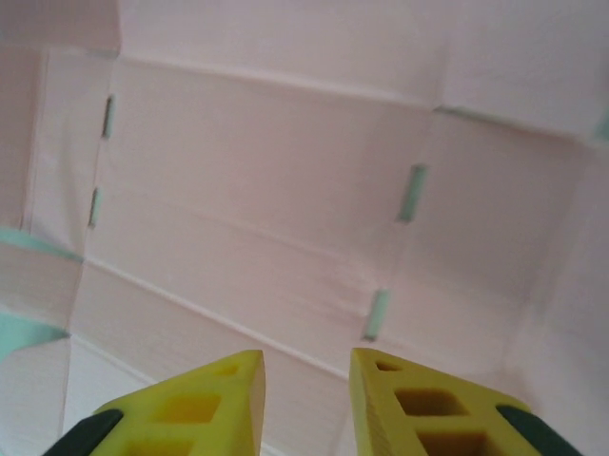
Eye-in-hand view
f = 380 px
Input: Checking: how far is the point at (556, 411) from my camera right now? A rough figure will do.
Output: Approximately 5 in
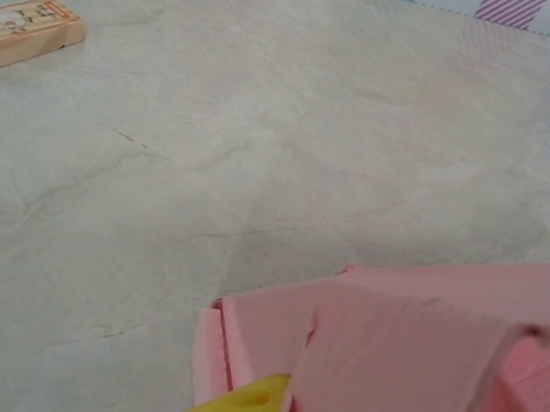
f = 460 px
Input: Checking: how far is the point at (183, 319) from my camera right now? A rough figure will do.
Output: Approximately 8 in
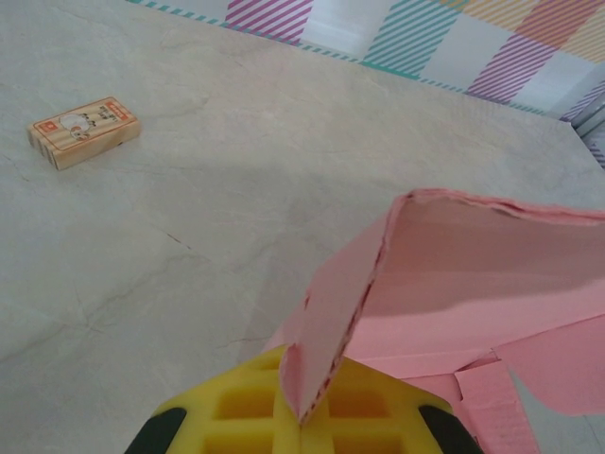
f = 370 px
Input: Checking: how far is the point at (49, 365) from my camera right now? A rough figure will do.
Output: Approximately 7 in
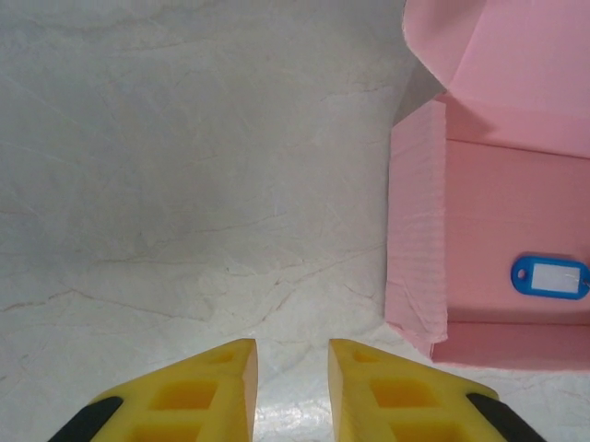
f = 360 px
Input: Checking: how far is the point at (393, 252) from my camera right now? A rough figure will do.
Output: Approximately 7 in
